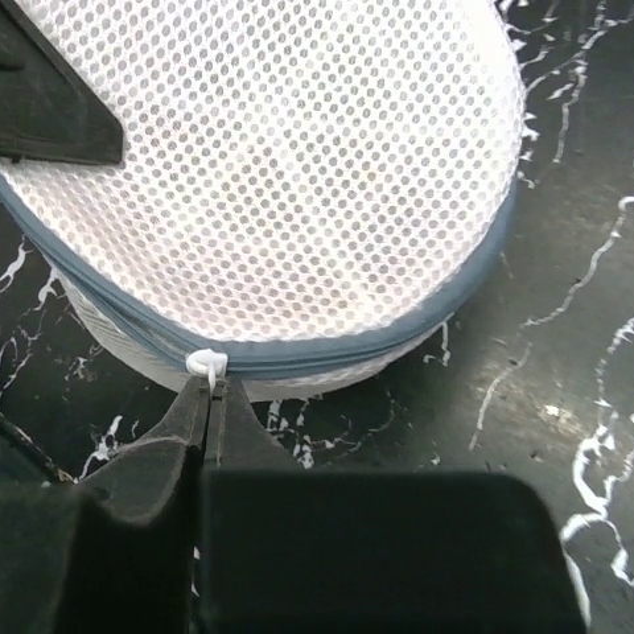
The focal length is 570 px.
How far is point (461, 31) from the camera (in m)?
0.17
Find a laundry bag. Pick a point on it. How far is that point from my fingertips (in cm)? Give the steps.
Where the fingertips would meet: at (212, 391), depth ≈ 14.9 cm
Laundry bag: at (281, 241), depth ≈ 17.0 cm
Forward = object depth − fingertip depth = 17.0 − 14.9 = 2.1 cm
Right of the fingertips ≈ 1.9 cm
Down from the fingertips ≈ -4.2 cm
Total distance = √(forward² + right² + down²) = √(2.1² + 1.9² + (-4.2)²) = 5.1 cm
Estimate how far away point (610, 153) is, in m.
0.26
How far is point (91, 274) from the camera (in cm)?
16.1
